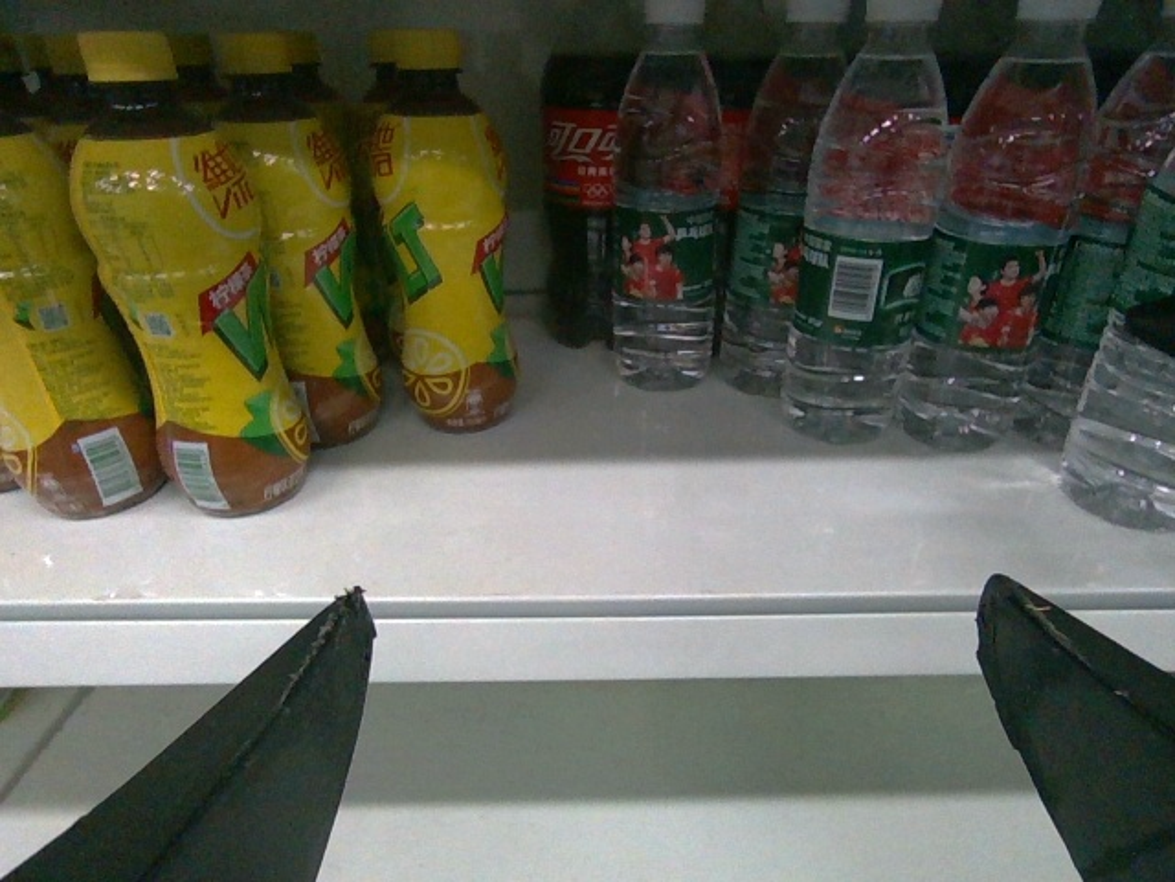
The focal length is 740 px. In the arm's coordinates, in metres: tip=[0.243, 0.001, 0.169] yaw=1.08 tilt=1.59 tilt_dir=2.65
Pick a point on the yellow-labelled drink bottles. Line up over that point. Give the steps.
Yellow-labelled drink bottles: at (237, 256)
Spot straight below the gripper: below the image
Offset right in the image ≈ -0.158 m
Offset up in the image ≈ 0.226 m
Image right, in the arm's axes = (cos(yaw), sin(yaw)) = (cos(1.08), sin(1.08)) = (0.471, 0.882)
Image up, in the arm's axes = (-sin(yaw), cos(yaw)) = (-0.882, 0.471)
Move = offset right · image right + offset up · image up = -0.158 · (0.471, 0.882) + 0.226 · (-0.882, 0.471) = (-0.274, -0.033) m
New position = tip + move = (0.243, 0.001) + (-0.274, -0.033) = (-0.031, -0.032) m
Length of the move = √((-0.274)² + (-0.033)²) = 0.276 m
Lined up before the move (within 0.02 m)? 0.276 ≥ 0.02, so no
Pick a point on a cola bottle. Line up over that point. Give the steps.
Cola bottle: at (584, 182)
Spot straight below the gripper: below the image
Offset right in the image ≈ -0.020 m
Offset up in the image ≈ 0.411 m
Image right, in the arm's axes = (cos(yaw), sin(yaw)) = (cos(1.08), sin(1.08)) = (0.471, 0.882)
Image up, in the arm's axes = (-sin(yaw), cos(yaw)) = (-0.882, 0.471)
Move = offset right · image right + offset up · image up = -0.020 · (0.471, 0.882) + 0.411 · (-0.882, 0.471) = (-0.372, 0.176) m
New position = tip + move = (0.243, 0.001) + (-0.372, 0.176) = (-0.129, 0.177) m
Length of the move = √((-0.372)² + 0.176²) = 0.412 m
Lined up before the move (within 0.02 m)? 0.412 ≥ 0.02, so no
